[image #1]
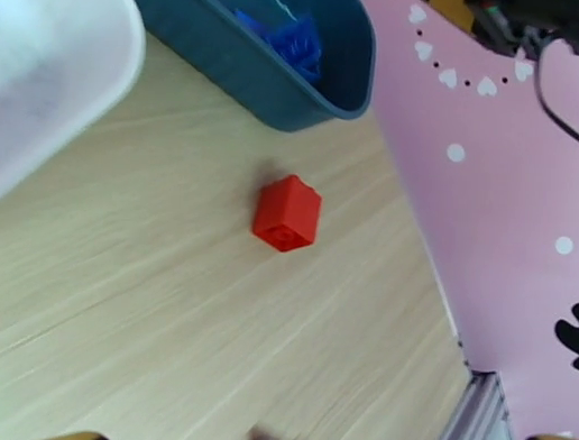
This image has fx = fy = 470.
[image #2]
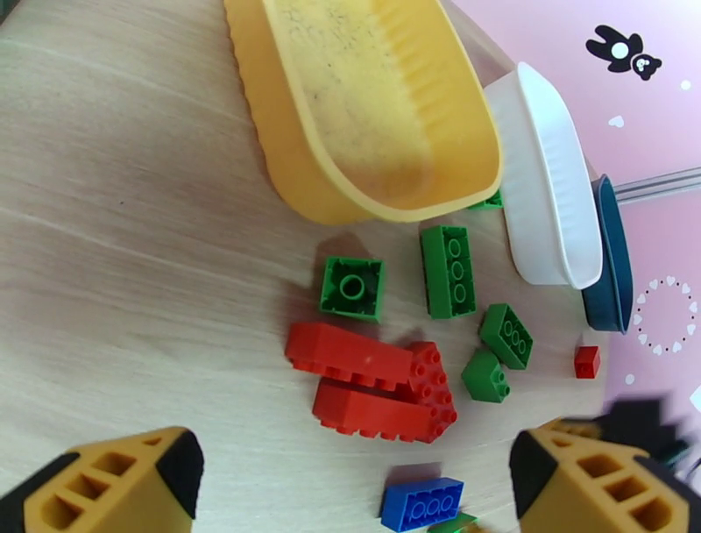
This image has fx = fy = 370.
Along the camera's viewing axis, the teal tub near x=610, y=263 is 415 mm out.
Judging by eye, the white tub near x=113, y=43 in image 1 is 212 mm from the camera.
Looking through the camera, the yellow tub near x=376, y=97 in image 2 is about 251 mm away.
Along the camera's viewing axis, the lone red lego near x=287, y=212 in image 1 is 309 mm out.
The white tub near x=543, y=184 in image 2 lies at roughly 292 mm from the camera.
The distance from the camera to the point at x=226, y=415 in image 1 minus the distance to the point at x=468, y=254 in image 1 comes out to -304 mm.
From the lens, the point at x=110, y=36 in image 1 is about 214 mm away.
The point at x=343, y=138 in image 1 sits 439 mm from the camera.
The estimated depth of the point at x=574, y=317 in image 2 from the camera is 449 mm.
